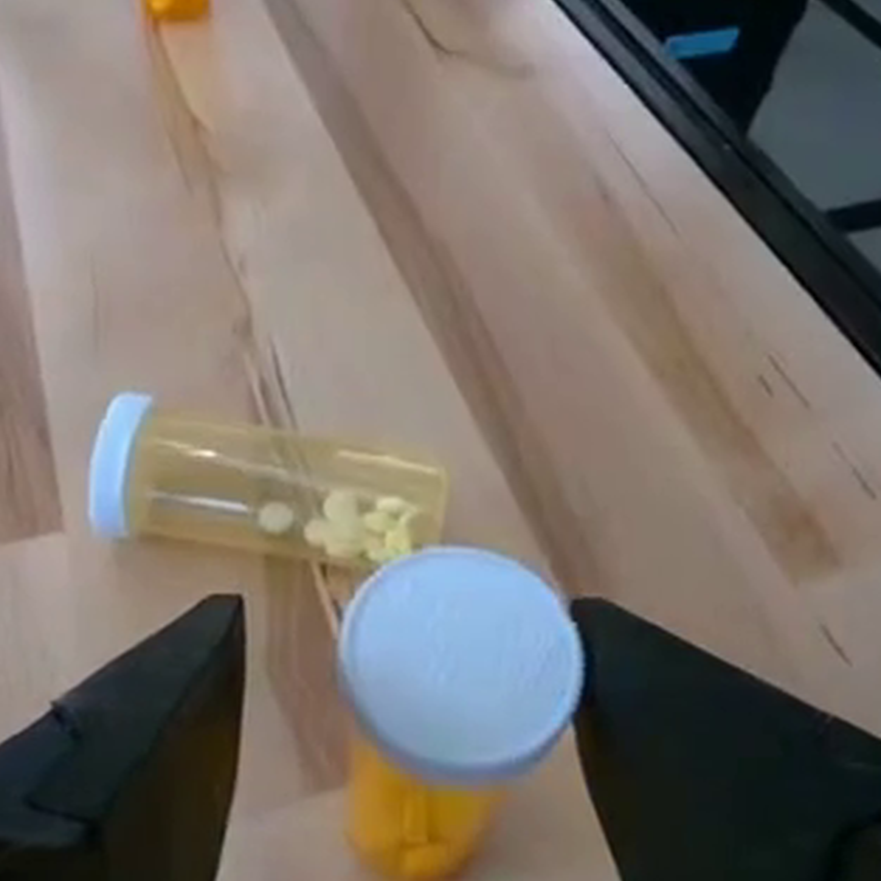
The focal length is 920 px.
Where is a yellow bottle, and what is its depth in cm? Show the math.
Position in the image: (209, 479)
Edge pixels: (91, 461), (446, 505)
Span in the image = sqrt((446 - 91)**2 + (505 - 461)**2) = 358 px
Real span ~ 6.7 cm
Distance from the camera = focal length * real span / span in the image = 920 * 6.7 / 358 = 17.2 cm
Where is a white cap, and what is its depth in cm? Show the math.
Position in the image: (460, 645)
Edge pixels: (341, 665), (581, 665)
Span in the image = 581 - 341 = 240 px
Real span ~ 2.5 cm
Distance from the camera = focal length * real span / span in the image = 920 * 2.5 / 240 = 9.6 cm
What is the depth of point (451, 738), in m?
0.092
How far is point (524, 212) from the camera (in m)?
0.239
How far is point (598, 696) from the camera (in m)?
0.095
